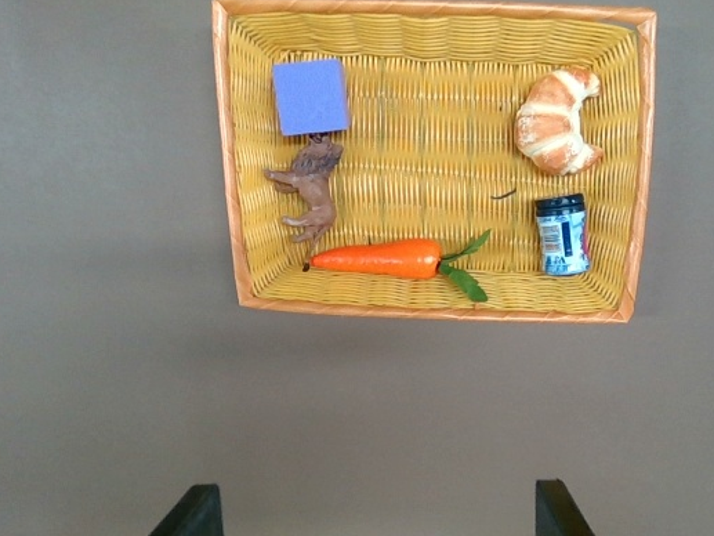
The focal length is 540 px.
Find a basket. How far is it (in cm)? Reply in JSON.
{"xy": [442, 75], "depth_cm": 53.1}
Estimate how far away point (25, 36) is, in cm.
53.5
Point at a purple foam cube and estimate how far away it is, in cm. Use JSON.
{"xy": [310, 89], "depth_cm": 48.1}
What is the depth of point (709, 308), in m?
0.580
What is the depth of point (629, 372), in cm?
59.8
